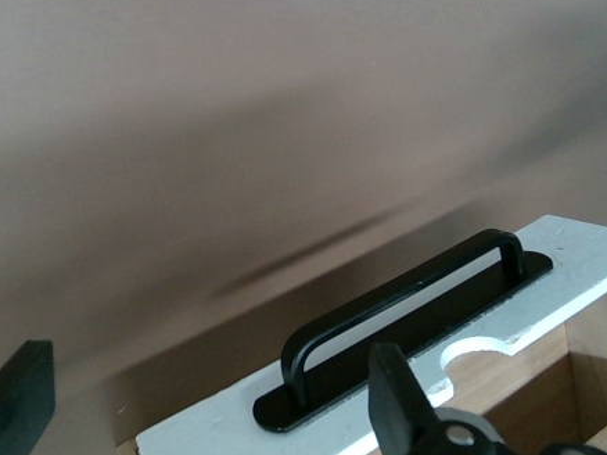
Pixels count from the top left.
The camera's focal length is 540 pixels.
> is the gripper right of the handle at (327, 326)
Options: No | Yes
No
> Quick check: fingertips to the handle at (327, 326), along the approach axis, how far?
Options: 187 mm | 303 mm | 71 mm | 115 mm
115 mm
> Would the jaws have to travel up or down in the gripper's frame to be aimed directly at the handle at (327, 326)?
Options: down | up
down
